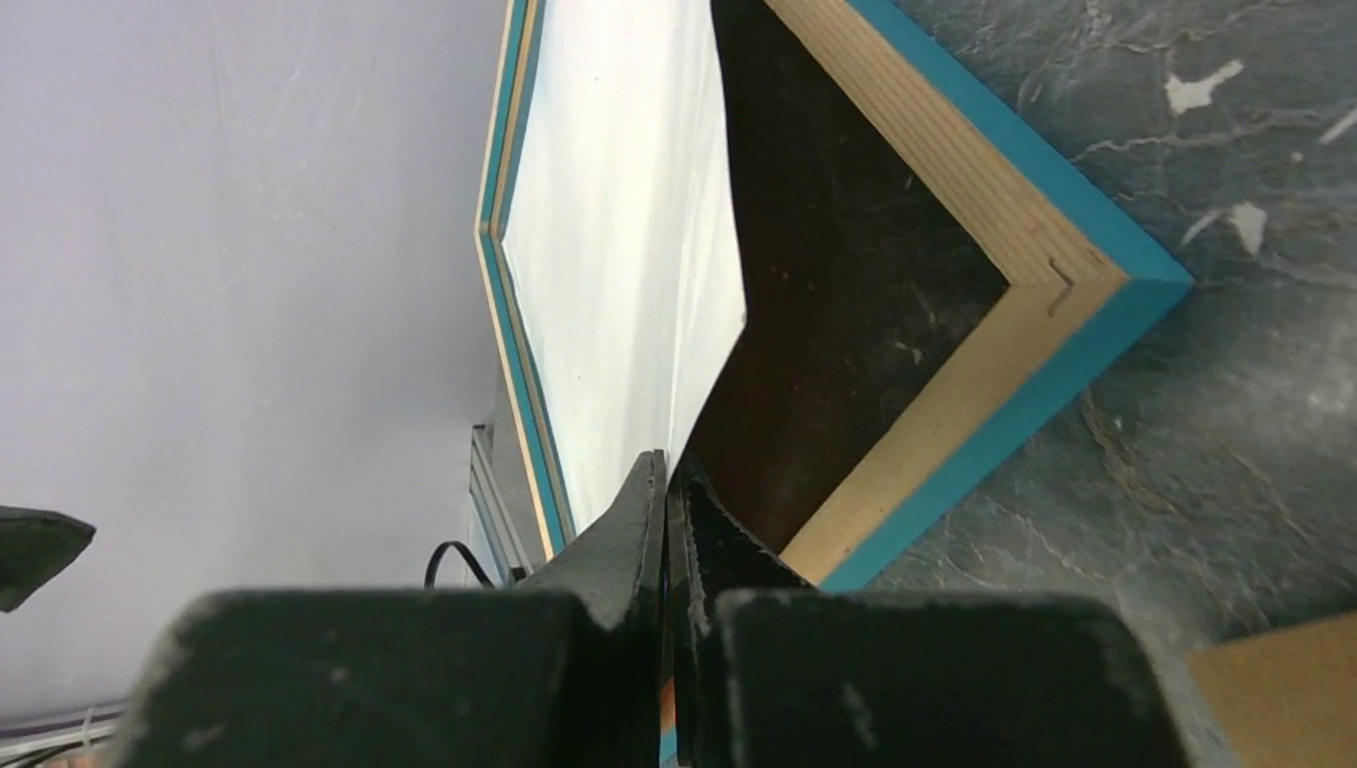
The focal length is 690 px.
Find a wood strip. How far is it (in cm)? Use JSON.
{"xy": [1039, 312], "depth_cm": 11.9}
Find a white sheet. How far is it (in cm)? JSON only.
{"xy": [620, 239], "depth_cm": 31.7}
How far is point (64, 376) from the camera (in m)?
0.550
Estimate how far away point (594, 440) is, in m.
0.364
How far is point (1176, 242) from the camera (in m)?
0.118
